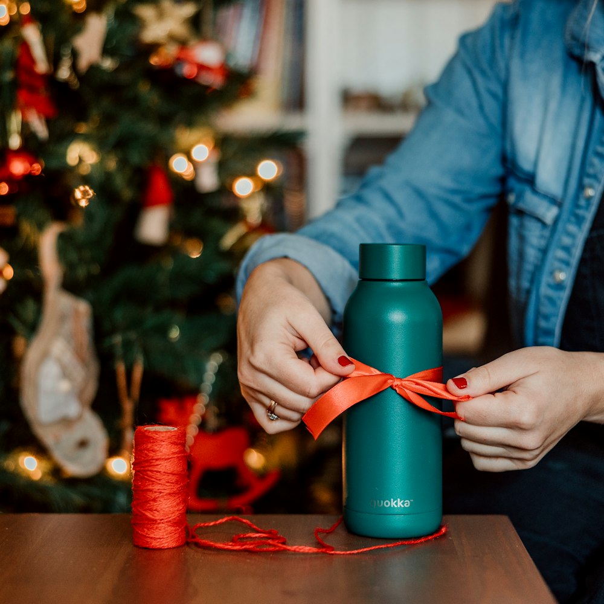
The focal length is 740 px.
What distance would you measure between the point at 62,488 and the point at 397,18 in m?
1.63

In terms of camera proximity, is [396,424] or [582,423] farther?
[582,423]

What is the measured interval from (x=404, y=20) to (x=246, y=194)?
0.98 m

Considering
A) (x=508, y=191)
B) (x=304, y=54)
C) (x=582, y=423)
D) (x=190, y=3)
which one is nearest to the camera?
(x=582, y=423)

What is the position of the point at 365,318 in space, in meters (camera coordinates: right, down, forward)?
(0.06, 0.01, 0.67)

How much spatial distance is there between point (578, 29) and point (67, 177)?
0.86 meters

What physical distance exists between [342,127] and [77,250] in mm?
1077

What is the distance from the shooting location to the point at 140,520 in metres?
0.67

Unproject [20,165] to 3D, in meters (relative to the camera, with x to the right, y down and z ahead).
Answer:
(-0.46, -0.22, 1.21)

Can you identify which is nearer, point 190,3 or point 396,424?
point 396,424

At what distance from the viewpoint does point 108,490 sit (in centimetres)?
130

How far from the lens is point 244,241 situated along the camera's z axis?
149cm

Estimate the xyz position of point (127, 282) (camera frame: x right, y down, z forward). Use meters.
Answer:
(-0.31, -0.03, 1.30)

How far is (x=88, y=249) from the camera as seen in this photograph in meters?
1.27

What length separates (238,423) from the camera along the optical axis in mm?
1522

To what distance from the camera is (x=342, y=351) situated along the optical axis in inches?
26.5

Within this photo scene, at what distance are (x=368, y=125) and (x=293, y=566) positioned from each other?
5.47 feet

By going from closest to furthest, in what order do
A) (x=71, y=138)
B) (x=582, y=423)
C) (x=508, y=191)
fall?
(x=582, y=423) → (x=508, y=191) → (x=71, y=138)

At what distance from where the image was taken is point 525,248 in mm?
1023

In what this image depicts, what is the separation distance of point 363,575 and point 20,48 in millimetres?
1012

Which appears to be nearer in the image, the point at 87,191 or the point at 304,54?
the point at 87,191

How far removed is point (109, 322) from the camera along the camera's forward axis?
1.29 meters

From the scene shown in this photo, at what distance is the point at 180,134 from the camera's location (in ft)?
4.68
